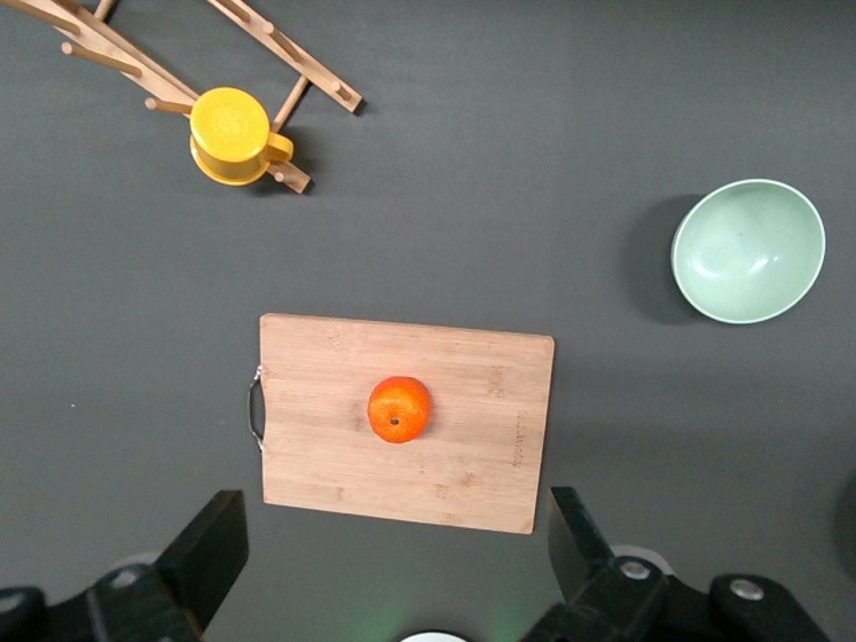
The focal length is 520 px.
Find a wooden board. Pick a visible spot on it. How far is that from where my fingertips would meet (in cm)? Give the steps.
Where the fingertips would meet: at (399, 522), depth ≈ 16.4 cm
Wooden board: at (468, 474), depth ≈ 60.3 cm
Ahead = object depth - fingertip depth = 60.3 - 16.4 = 43.9 cm
Right of the fingertips ≈ 5.3 cm
Down from the fingertips ≈ 10.9 cm
Total distance = √(ahead² + right² + down²) = √(43.9² + 5.3² + 10.9²) = 45.5 cm
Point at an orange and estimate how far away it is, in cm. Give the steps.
Pixel: (399, 400)
Edges: (399, 376), (399, 442)
Span in the image = 442 - 376 = 66 px
Real span ≈ 6.9 cm
Depth = focal length · real span / span in the image = 520 · 6.9 / 66 = 54.4 cm
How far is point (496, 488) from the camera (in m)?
0.604
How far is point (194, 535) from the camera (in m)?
0.123
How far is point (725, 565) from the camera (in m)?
0.604
